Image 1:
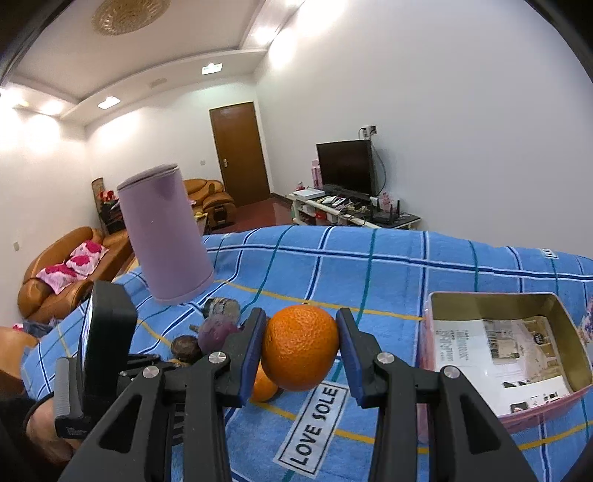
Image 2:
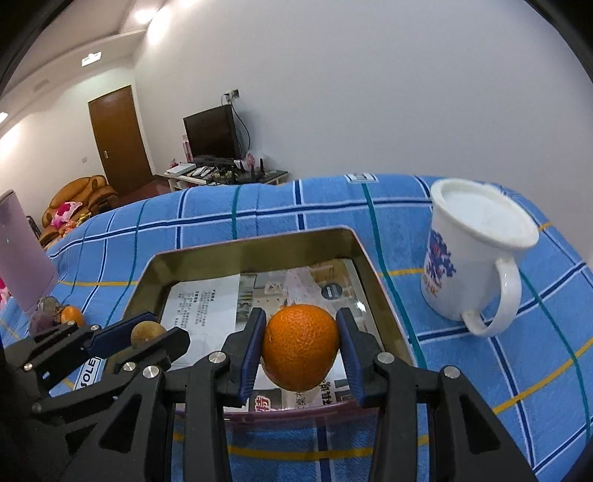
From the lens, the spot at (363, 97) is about 88.0 cm away.
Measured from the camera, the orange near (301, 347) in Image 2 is 9.6 cm away.
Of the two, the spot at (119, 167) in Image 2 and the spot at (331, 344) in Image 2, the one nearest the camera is the spot at (331, 344) in Image 2.
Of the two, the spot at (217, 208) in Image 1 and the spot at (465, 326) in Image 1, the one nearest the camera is the spot at (465, 326) in Image 1.
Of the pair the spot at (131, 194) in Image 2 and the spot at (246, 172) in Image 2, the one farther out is the spot at (131, 194) in Image 2.
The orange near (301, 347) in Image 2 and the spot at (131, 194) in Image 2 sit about 451.1 cm from each other.
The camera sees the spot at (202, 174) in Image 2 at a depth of 166.7 cm.
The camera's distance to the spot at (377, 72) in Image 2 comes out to 75.1 cm.
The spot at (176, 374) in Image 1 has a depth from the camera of 6.9 cm.
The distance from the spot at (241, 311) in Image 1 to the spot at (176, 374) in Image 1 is 24.3 cm.
